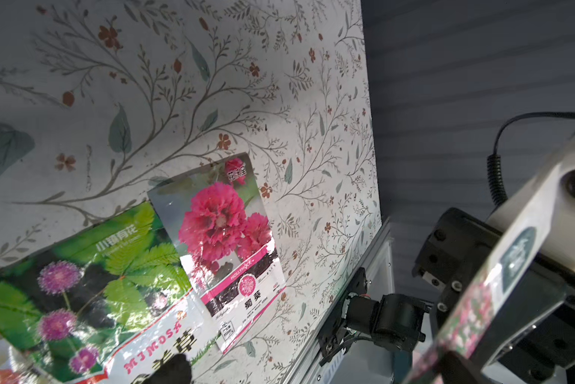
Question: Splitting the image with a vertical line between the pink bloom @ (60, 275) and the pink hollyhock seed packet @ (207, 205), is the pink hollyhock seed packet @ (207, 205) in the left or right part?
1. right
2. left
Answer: 1. right

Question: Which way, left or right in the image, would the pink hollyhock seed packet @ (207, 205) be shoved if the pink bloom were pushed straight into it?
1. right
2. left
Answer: 1. right

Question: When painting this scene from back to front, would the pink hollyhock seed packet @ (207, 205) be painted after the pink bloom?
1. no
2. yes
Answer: 1. no

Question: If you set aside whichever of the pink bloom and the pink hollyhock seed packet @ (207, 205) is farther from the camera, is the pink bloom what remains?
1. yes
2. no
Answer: 1. yes

